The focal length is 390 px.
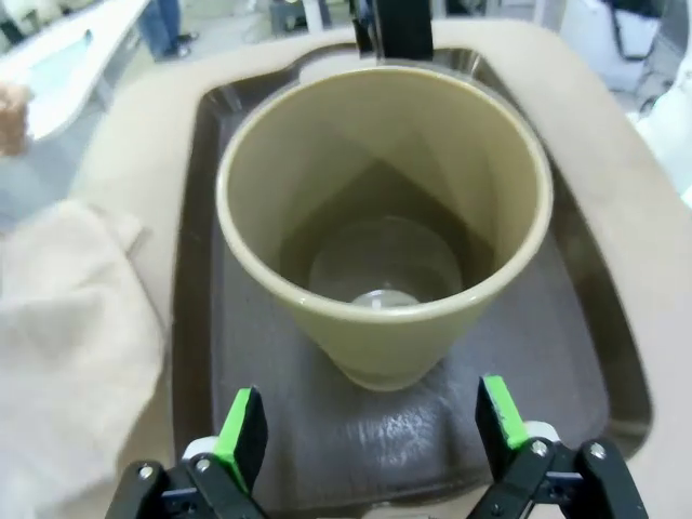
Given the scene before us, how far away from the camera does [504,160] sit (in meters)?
0.112

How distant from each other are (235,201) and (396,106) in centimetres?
6.5

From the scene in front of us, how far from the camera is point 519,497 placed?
7.1cm

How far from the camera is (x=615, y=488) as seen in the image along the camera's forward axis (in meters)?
0.065

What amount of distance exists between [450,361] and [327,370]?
0.075 m

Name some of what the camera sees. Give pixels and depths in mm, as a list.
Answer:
- tan cloth [65,346]: 257 mm

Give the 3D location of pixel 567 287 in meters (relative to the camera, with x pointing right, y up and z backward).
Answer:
(0.155, -0.015, -0.246)

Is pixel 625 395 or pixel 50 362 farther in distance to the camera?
pixel 50 362

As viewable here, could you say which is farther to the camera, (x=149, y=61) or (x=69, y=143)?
(x=149, y=61)

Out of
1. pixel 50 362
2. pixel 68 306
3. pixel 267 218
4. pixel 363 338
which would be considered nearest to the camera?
pixel 363 338

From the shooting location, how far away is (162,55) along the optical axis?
2266 millimetres

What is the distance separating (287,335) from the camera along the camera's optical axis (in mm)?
247

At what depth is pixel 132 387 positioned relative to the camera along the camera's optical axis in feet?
0.779

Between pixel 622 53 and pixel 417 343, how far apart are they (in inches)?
83.39

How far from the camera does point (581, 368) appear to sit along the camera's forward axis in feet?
0.716

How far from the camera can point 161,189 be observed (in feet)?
1.064

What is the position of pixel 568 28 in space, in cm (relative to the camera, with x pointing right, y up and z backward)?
(109.6, 116.6, -147.1)

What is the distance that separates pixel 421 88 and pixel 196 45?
9.119ft
